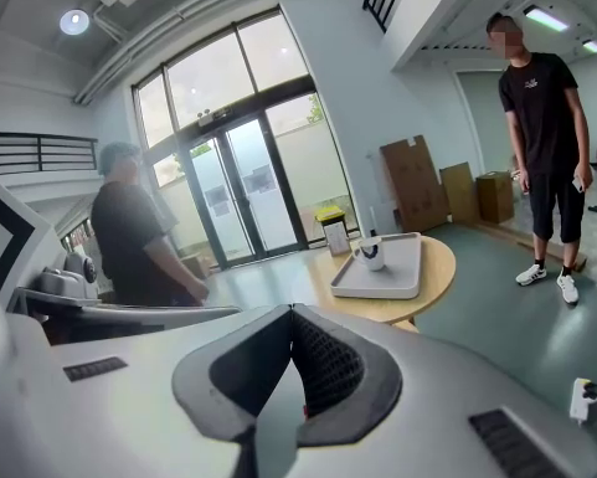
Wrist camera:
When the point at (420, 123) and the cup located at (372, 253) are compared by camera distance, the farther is the point at (420, 123).
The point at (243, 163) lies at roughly 9.2 feet from the camera.
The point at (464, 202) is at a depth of 7.7 feet.
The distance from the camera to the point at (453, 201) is 7.8 feet.
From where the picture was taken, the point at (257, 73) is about 7.7 feet away.
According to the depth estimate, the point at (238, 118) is 8.4 feet from the camera.
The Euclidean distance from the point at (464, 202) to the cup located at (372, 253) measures 9.9 feet.
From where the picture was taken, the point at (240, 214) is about 10.0 feet away.
